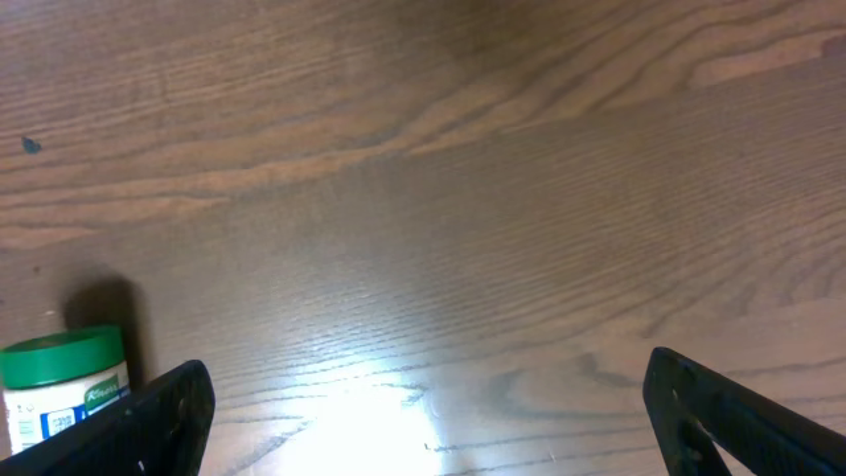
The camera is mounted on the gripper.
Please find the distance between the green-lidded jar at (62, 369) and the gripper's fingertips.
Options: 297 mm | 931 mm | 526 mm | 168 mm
297 mm
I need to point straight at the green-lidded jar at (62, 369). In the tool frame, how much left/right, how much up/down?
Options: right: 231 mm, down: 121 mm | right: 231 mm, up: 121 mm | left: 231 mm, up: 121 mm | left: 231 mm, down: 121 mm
left: 231 mm, down: 121 mm
